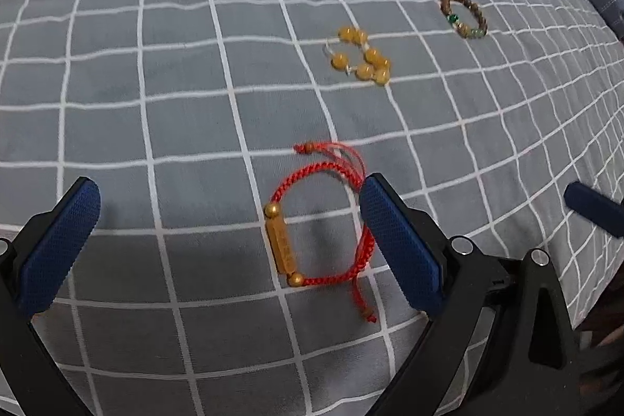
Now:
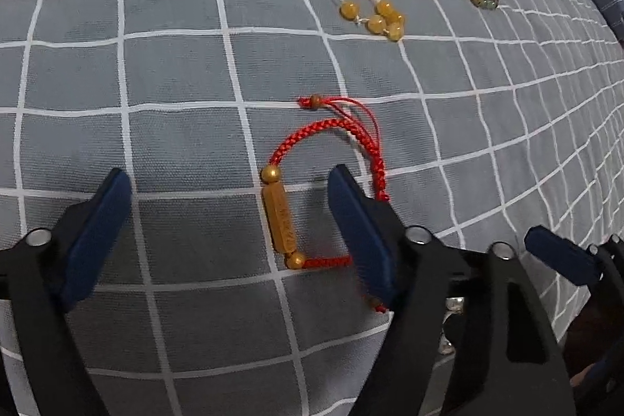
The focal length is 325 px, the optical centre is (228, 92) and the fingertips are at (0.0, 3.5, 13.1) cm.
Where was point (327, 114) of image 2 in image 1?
[320, 157]
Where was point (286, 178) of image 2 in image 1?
[285, 212]
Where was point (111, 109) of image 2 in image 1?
[138, 161]
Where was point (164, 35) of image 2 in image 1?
[179, 96]
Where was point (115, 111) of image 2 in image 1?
[141, 163]
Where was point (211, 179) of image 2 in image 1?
[223, 216]
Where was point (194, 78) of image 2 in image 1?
[206, 133]
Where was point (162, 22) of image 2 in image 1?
[177, 85]
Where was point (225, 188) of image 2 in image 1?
[235, 223]
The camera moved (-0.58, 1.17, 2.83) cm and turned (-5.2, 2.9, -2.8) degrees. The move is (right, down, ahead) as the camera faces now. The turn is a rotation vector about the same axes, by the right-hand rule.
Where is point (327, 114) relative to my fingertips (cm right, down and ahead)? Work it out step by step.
Match in image 1: (320, 157)
Lens distortion: small
Without the rotation = (320, 157) rotated by (5.2, -2.9, 2.8) degrees = (299, 130)
Parallax in x = 299 - 327 = -28 px
Pixels from centre = 299 - 228 = 71 px
Depth = (focal length × move right - pixels from centre × move ahead) / parallax = (325 × (-0.58) - 71 × 2.83) / (-28) = (-188.5 - 200.93) / (-28) = -389.43 / (-28) = 13.9 cm
Right of the camera ≈ 4.4 cm
Down from the camera ≈ 1.0 cm
From the fingertips = (right, down, depth) - fingertips = (4.4, 1.0, 13.9) - (0.0, 3.5, 13.1) = (4.4, -2.5, 0.8) cm
Is that point where the fingertips would close? no
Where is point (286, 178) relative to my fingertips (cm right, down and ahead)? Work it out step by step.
Match in image 1: (285, 212)
Lens distortion: too large to triangulate
Estimated depth ≈ 12.9 cm
Right of the camera ≈ 2.4 cm
Down from the camera ≈ 3.6 cm
From the fingertips = (right, down, depth) - fingertips = (2.4, 3.6, 12.9) - (0.0, 3.5, 13.1) = (2.4, 0.1, -0.2) cm
Is that point where the fingertips would close? maybe
